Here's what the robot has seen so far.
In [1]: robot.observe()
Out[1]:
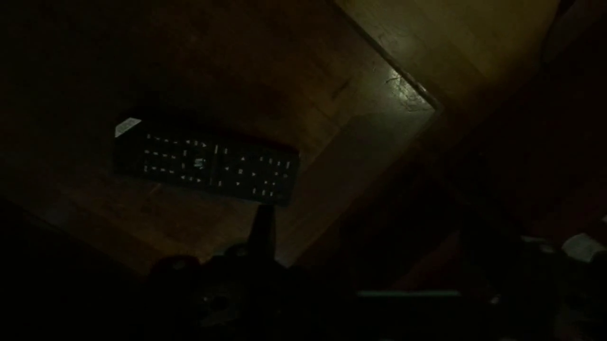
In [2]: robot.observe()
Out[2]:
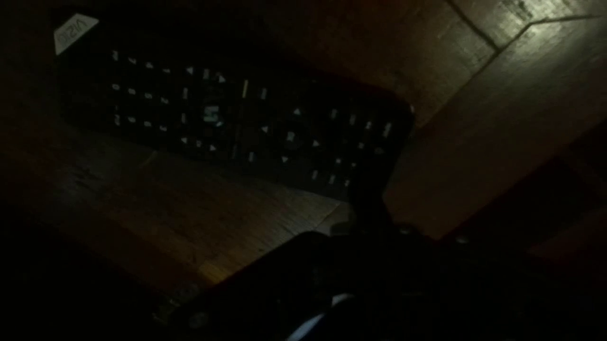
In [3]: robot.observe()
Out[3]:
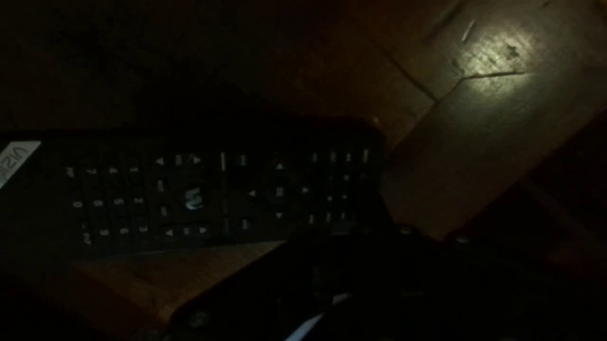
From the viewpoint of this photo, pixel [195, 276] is 22.4 centimeters away.
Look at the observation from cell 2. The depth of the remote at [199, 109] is 16.0 centimeters.
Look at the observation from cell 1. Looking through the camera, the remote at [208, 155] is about 30.7 centimeters away.
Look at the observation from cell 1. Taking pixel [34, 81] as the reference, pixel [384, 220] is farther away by 77.1 centimeters.
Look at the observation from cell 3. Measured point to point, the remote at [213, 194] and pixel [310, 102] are 6.6 centimeters apart.
